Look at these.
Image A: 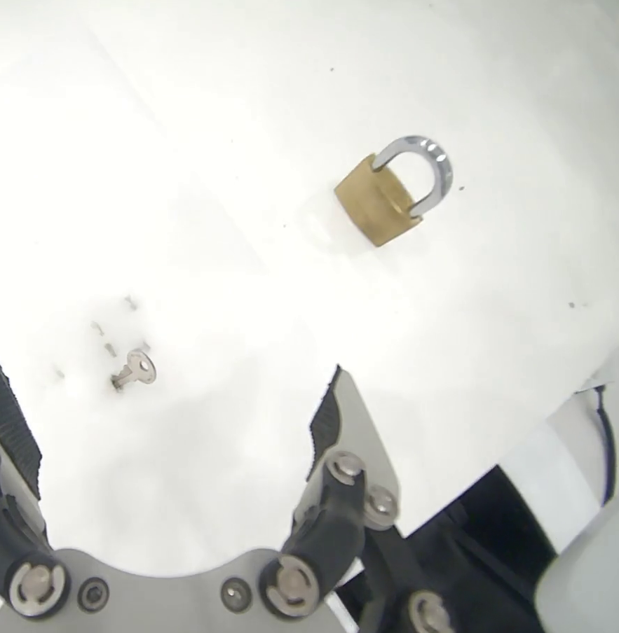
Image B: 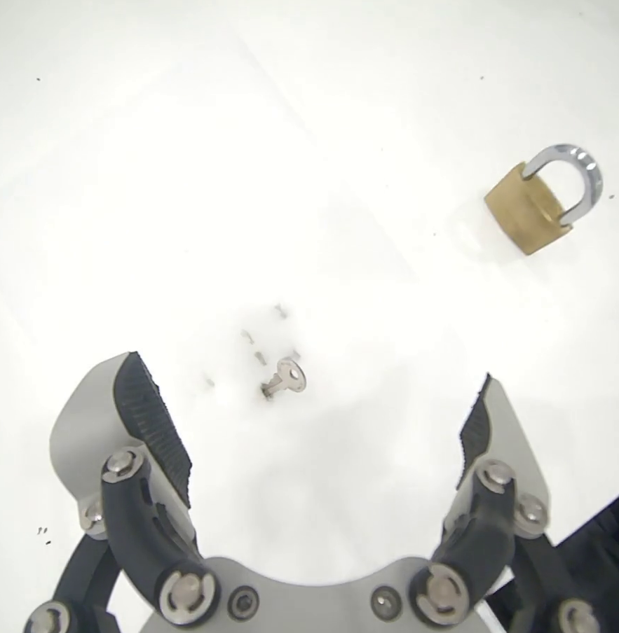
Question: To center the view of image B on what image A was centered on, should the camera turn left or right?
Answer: right

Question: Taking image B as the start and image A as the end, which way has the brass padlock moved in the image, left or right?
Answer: left

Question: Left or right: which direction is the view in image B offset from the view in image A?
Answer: left

